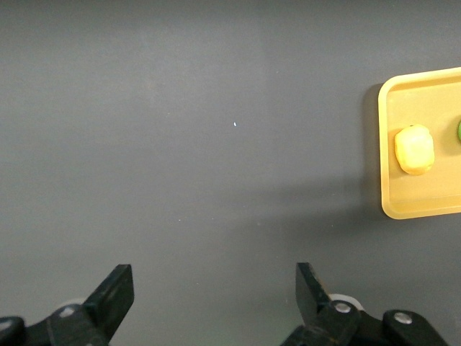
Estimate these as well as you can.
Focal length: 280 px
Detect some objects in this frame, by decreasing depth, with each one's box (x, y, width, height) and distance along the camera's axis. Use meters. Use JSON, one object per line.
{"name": "yellow tray", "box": [378, 68, 83, 151], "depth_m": 0.512}
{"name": "yellow bell pepper", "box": [395, 125, 39, 50], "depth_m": 0.479}

